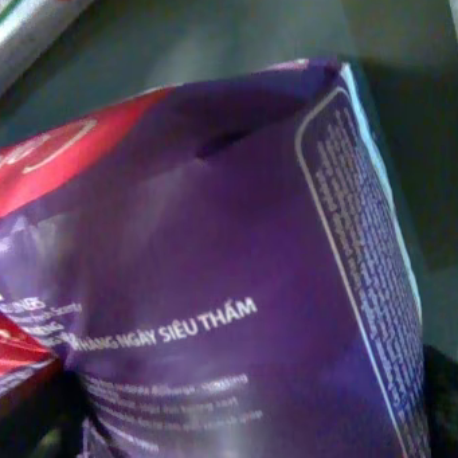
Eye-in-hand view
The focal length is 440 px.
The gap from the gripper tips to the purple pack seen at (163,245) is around 4.8cm.
